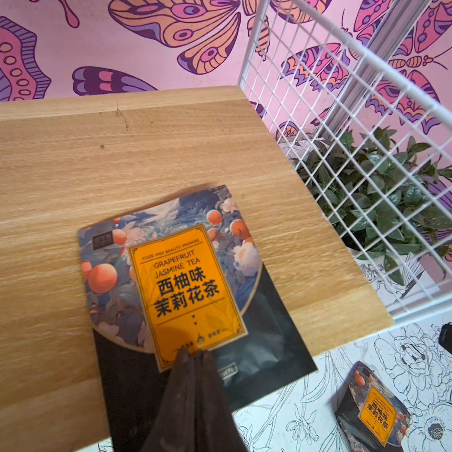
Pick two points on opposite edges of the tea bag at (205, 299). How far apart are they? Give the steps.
Physical size ≈ 7.5 cm
Opposite edges: (95, 346), (268, 274)
Size in pixels = √((268 - 95)² + (346 - 274)²) = 187 px
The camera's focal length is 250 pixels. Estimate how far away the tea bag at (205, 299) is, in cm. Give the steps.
Distance = focal length × physical size / size in pixels = 250 × 7.5 / 187 = 10.0 cm
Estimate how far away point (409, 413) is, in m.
0.324
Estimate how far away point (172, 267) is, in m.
0.109
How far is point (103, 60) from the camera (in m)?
0.380
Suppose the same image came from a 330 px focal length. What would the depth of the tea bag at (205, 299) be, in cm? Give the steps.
Distance = focal length × physical size / size in pixels = 330 × 7.5 / 187 = 13.2 cm
